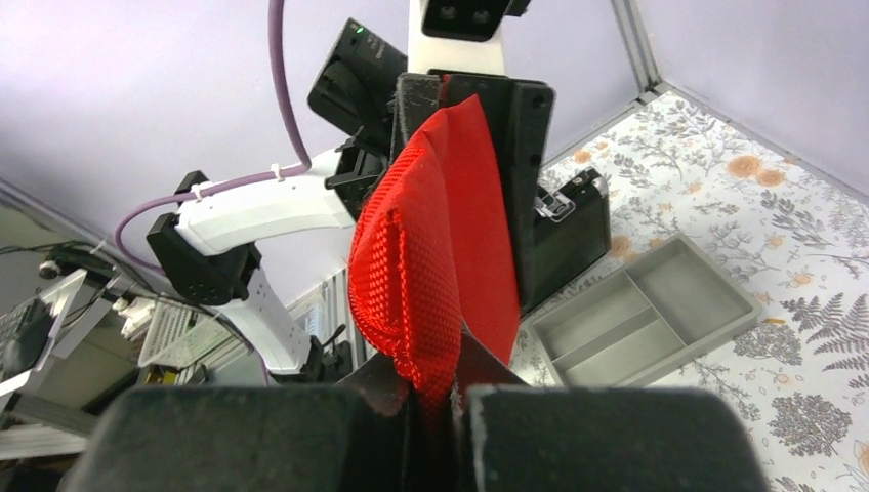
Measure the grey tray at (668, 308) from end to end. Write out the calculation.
Real size ≈ 23.8 cm
Edges: (553, 375), (727, 273)
Size in the image = √((727 - 553)² + (375 - 273)²) = 202 px
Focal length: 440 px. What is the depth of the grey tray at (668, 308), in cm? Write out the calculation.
Depth = focal length · real size / size in the image = 440 · 23.8 / 202 = 51.8 cm
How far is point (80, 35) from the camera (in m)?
0.636
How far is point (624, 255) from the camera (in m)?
0.637
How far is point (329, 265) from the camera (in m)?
1.006
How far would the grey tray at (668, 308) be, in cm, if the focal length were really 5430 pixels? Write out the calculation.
Depth = focal length · real size / size in the image = 5430 · 23.8 / 202 = 639.8 cm
